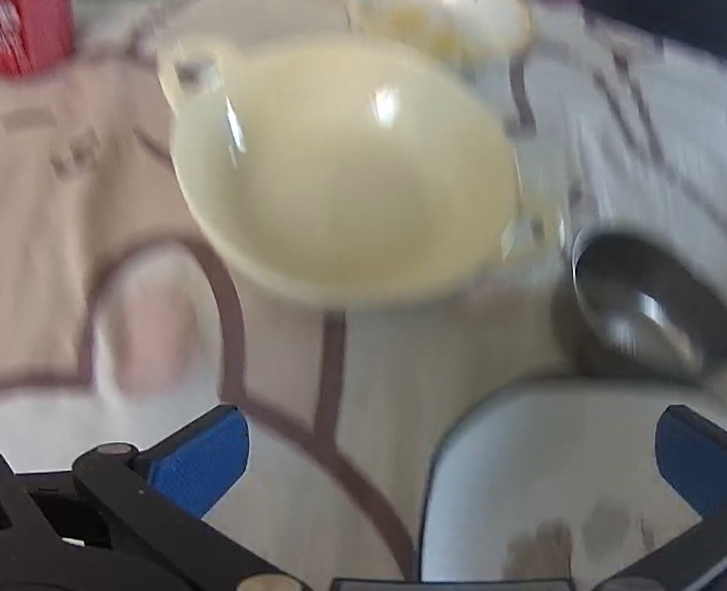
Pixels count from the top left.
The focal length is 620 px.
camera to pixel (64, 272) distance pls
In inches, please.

11.8 inches

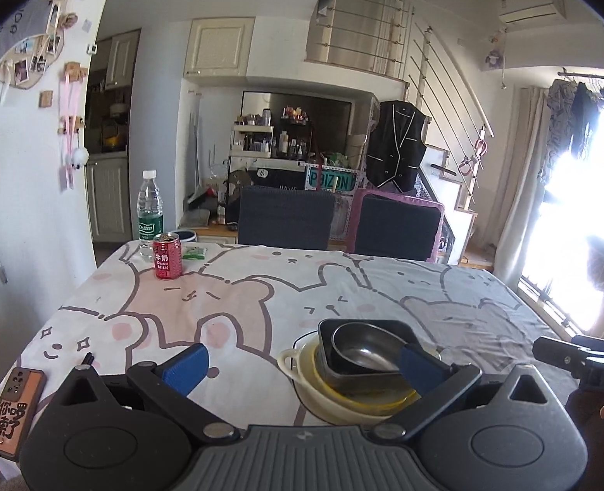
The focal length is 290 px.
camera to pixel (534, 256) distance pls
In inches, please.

96.0 inches

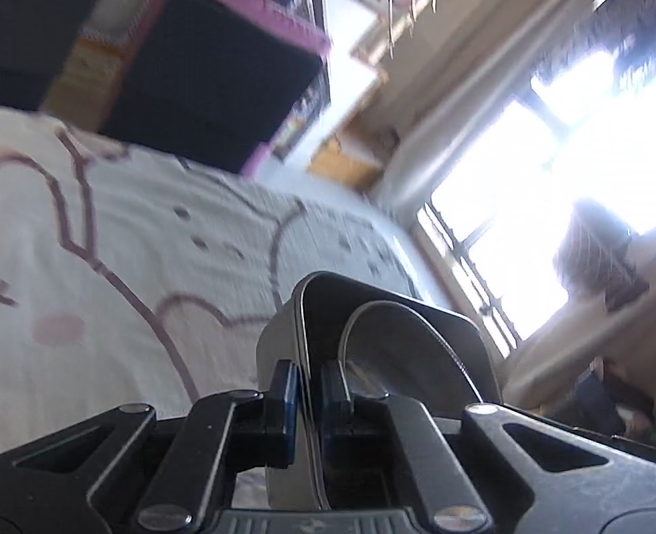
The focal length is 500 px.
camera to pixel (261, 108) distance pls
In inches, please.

42.8 inches

